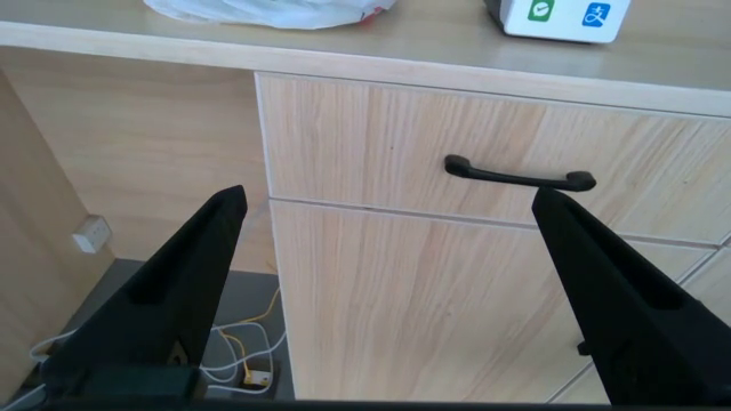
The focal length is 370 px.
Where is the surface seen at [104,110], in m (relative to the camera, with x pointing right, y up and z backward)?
(-0.582, 0.240, -0.857)

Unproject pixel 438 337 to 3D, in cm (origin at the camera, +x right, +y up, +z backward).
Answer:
(10.0, -16.2, -51.0)

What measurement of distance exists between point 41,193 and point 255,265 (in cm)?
56.1

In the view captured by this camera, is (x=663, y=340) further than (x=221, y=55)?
No

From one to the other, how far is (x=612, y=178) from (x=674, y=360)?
0.289 m

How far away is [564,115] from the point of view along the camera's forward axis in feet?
0.911

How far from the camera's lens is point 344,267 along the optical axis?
1.387 ft

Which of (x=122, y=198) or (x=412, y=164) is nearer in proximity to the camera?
(x=412, y=164)

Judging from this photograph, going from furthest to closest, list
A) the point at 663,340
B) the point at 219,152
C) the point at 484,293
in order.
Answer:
the point at 219,152 > the point at 484,293 > the point at 663,340

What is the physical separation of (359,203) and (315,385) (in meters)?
0.436

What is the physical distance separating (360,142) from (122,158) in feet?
2.881

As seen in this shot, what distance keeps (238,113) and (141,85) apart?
0.207 m

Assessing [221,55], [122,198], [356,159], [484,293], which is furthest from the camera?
[122,198]

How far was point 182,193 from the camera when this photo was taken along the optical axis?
101.2cm

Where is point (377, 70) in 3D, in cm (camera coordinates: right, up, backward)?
(1.0, 10.1, -26.3)

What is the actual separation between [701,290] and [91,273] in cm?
137.8

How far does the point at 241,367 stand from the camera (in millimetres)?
1023

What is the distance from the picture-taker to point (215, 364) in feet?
3.356

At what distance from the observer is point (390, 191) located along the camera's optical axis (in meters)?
0.340

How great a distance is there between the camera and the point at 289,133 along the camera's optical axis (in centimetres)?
30.6

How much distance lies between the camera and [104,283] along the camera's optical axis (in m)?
1.162

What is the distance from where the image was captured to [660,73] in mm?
273

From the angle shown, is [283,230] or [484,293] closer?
[283,230]
